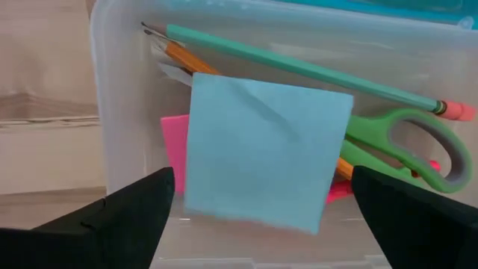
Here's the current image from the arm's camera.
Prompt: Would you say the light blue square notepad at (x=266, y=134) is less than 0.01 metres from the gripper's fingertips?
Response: No

